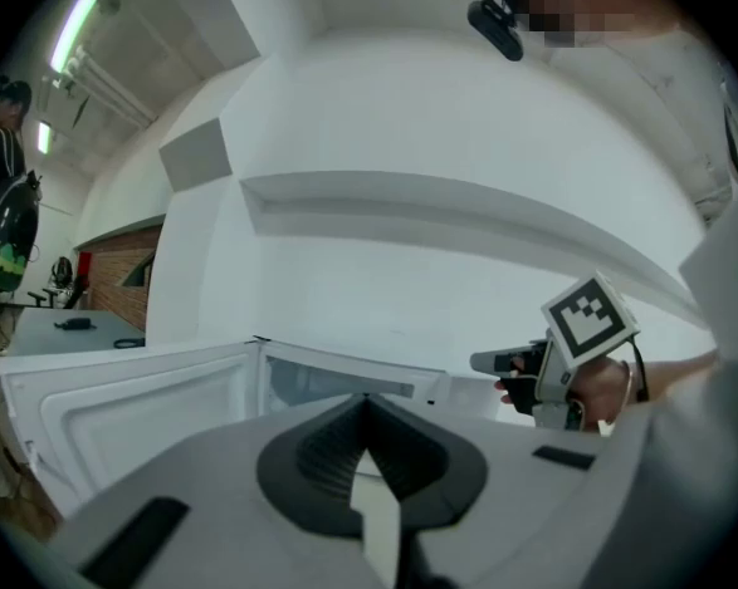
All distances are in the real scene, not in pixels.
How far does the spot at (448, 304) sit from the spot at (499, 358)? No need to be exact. 0.40 m
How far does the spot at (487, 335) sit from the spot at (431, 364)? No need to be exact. 0.21 m
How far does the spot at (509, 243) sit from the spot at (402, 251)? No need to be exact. 0.39 m
